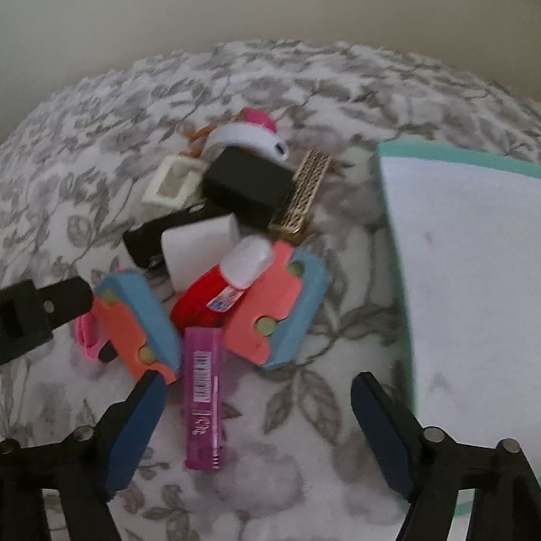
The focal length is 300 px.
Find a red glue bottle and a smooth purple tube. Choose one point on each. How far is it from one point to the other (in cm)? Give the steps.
Red glue bottle: pixel (206, 301), depth: about 15.1 cm
Smooth purple tube: pixel (203, 345), depth: about 14.5 cm
Gap in the image plane: about 2.2 cm
Depth gap = 15.1 - 14.5 = 0.6 cm
Straight-line distance = sqrt(gap in the image plane^2 + depth gap^2) = sqrt(2.2^2 + 0.6^2) = 2.3 cm
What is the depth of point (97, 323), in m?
0.194
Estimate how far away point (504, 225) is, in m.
0.163
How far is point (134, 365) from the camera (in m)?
0.154
